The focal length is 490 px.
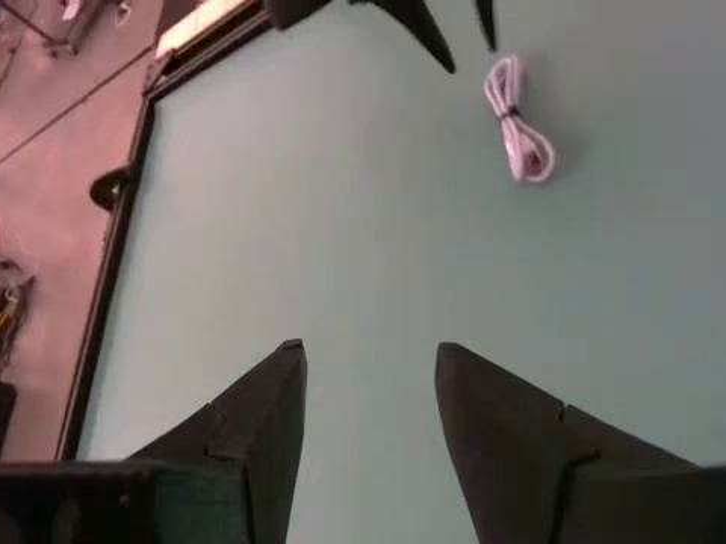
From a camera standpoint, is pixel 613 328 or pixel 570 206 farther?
pixel 570 206

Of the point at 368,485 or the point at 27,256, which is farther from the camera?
the point at 27,256

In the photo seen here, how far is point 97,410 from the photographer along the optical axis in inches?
19.38

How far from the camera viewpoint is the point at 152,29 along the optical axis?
2908 mm

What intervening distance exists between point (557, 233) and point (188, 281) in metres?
0.35

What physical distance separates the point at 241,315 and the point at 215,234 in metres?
0.11

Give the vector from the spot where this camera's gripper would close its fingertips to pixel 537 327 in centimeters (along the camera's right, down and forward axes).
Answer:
(10.0, 1.2, 18.5)

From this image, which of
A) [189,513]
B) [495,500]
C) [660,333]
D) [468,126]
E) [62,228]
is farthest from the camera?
[62,228]

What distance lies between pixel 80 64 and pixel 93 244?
6.266 feet

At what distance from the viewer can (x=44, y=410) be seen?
1.95 m

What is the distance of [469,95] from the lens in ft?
1.28

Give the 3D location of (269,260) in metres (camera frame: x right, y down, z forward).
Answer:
(-0.084, -0.010, 0.437)

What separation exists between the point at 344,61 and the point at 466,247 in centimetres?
26.2

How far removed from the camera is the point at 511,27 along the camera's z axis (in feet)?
1.28

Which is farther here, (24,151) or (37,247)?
(24,151)

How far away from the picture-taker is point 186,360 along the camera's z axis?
0.45 metres

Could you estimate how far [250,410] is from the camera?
7.0cm

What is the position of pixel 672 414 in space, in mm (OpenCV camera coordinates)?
(150, 69, 246)

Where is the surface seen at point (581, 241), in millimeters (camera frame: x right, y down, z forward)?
(130, -18, 301)

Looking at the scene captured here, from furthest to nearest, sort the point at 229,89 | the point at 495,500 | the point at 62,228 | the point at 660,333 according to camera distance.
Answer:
the point at 62,228
the point at 229,89
the point at 660,333
the point at 495,500

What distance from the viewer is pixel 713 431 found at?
0.774 feet

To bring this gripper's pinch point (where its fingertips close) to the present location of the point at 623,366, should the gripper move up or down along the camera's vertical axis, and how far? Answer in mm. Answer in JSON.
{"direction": "down", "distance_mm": 30}

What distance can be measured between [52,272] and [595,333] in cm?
274.7

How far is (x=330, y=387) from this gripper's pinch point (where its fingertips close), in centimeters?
25.3

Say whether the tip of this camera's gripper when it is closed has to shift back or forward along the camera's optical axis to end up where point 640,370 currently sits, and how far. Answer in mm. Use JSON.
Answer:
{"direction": "forward", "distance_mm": 150}

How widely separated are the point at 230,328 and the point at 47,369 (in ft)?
6.92

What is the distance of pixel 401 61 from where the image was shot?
447 mm
